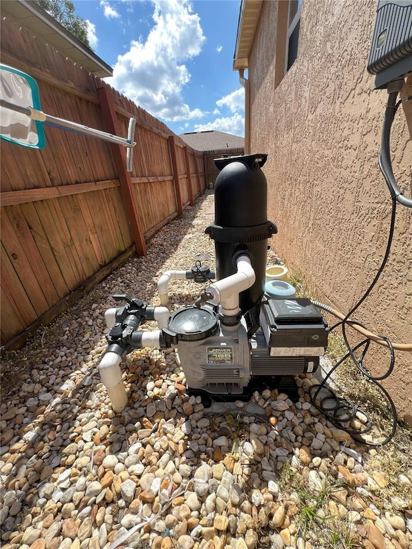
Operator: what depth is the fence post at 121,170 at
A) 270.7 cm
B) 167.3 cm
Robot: A
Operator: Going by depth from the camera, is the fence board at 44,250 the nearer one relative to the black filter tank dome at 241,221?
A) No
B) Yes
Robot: A
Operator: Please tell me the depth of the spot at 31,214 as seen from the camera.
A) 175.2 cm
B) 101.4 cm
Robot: A
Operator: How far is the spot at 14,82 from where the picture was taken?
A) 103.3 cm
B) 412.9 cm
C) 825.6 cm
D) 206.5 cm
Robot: A
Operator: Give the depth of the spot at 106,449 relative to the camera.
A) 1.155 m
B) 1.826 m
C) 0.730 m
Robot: A
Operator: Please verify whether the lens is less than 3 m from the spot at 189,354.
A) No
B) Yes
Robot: B
